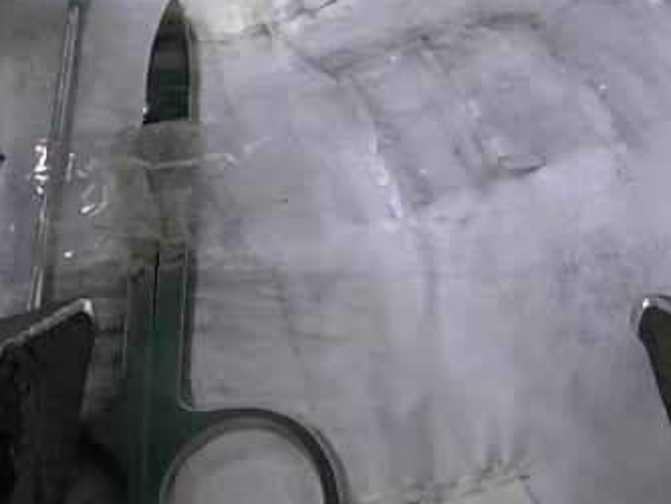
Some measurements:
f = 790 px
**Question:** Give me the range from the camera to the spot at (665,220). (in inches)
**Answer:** The spot at (665,220) sits about 4.8 in away.

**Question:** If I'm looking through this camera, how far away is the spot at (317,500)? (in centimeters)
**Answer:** It's about 9.7 cm away.

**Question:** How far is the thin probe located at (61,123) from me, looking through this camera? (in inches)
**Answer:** Its depth is about 5.2 in.

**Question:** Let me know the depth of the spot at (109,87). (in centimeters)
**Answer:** 14.1 cm.

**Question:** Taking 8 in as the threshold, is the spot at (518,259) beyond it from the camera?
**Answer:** no

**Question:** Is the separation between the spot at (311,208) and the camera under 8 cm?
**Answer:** no

